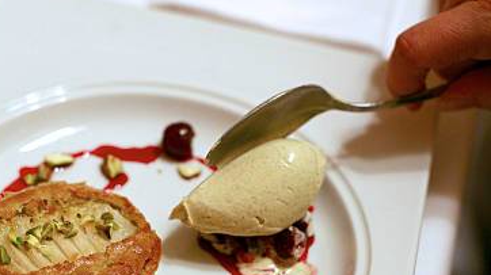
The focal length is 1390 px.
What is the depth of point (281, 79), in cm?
73.4
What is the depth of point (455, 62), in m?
0.679
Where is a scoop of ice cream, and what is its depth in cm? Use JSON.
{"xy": [257, 191], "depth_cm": 65.8}
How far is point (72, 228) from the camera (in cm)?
63.7
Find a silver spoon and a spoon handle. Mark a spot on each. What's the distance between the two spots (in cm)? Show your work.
Silver spoon: pixel (296, 114), depth ~ 68.8 cm
Spoon handle: pixel (398, 100), depth ~ 70.4 cm
Gap in the image plane ~ 5.3 cm
Depth gap = 70.4 - 68.8 = 1.6 cm
Straight-line distance = sqrt(gap in the image plane**2 + depth gap**2) = sqrt(5.3**2 + 1.6**2) = 5.5 cm
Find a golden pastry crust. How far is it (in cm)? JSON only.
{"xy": [60, 260], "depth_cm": 62.5}
